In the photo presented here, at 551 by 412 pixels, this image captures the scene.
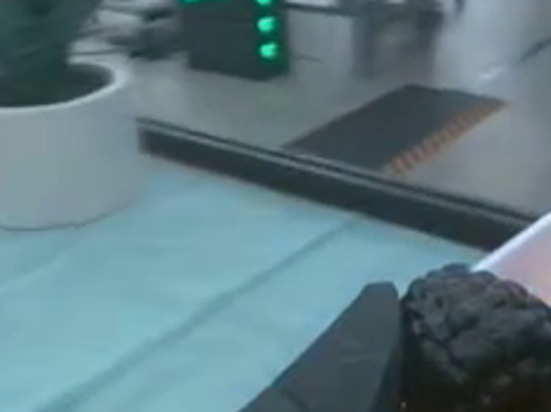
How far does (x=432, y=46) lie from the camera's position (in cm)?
365.6

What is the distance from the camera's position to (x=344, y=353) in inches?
3.19

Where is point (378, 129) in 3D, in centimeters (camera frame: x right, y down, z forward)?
(37.9, -27.8, 280.8)

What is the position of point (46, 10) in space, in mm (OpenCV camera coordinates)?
(-123, -108, 455)

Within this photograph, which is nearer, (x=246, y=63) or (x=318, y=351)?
(x=318, y=351)

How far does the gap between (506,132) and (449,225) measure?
2.394 metres

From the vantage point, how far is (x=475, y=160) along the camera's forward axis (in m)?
2.494

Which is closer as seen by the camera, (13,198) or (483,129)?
(13,198)

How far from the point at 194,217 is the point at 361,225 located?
100mm

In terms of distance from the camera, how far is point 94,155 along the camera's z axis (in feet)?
1.583

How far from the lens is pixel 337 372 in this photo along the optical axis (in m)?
0.076

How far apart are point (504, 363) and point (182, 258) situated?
35.1 centimetres

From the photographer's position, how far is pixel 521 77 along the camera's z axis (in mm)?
3214

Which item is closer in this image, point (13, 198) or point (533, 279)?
point (533, 279)

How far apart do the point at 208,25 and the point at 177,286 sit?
329.7cm

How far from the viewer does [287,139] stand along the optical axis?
2.824 m

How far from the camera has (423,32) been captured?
381.9 cm
